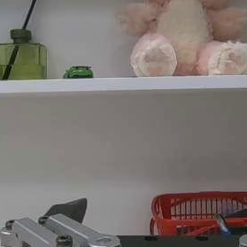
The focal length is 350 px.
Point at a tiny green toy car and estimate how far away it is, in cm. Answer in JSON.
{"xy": [77, 71], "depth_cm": 53.2}
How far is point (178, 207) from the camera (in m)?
0.735
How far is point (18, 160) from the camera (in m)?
0.737
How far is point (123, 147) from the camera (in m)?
0.737
